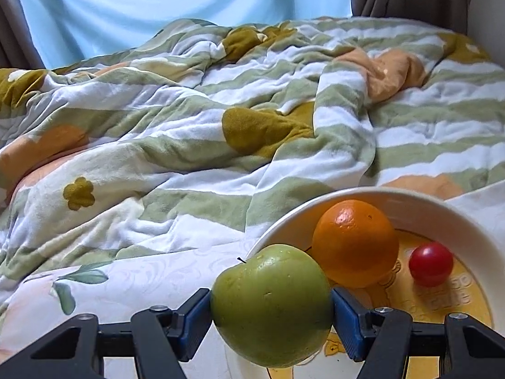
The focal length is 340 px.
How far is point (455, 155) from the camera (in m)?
0.52
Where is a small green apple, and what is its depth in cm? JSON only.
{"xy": [270, 303], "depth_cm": 11.8}
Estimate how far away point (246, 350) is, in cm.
12.5
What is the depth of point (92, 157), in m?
0.59
